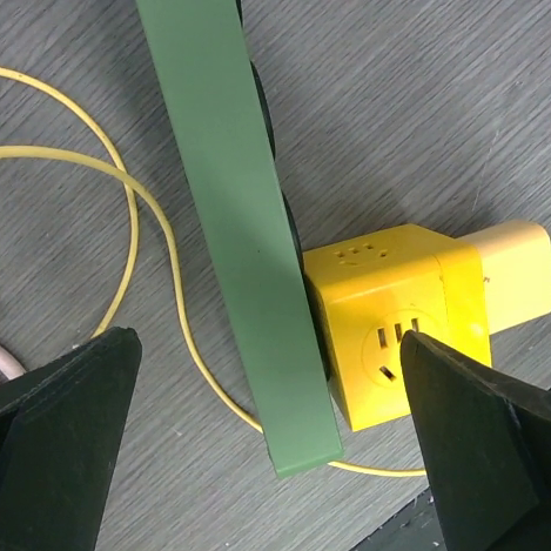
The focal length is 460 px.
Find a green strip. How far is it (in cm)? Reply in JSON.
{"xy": [196, 40], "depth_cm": 13.5}
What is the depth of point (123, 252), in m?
0.197
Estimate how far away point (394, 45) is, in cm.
19.2
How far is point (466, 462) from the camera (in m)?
0.101
